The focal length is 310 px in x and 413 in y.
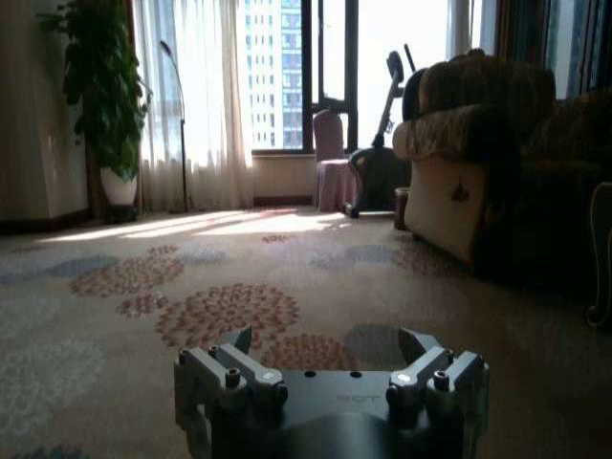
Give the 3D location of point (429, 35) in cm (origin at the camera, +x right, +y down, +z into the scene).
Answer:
(156.4, -191.2, 404.6)

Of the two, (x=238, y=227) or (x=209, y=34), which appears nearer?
(x=238, y=227)

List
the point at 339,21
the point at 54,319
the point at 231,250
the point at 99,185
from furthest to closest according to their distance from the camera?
the point at 339,21 > the point at 99,185 > the point at 231,250 > the point at 54,319

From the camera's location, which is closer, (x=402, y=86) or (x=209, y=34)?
(x=402, y=86)

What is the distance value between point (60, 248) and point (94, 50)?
1444 millimetres

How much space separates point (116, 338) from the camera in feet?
3.727

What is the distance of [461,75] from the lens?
2.147 meters

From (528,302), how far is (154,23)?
4.024 meters

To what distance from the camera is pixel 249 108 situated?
3.822 m

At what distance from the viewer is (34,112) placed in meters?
2.629

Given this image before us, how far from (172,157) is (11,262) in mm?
1932

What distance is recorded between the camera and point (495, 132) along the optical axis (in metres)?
1.518

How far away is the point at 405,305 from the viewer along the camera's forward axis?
1362mm

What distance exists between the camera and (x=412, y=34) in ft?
13.207

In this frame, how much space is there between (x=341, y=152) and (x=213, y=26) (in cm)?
186.6

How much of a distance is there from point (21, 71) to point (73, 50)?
419 millimetres

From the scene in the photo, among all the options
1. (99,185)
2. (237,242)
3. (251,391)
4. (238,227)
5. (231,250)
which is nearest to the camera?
(251,391)

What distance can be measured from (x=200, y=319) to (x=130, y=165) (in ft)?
7.569

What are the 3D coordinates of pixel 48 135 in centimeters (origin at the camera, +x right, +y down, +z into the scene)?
(-233.4, -63.7, 275.2)

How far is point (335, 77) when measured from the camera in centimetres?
403.8

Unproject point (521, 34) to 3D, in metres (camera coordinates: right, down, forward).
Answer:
(2.504, -1.739, 3.657)

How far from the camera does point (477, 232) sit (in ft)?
5.252

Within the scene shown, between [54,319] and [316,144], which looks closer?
[54,319]
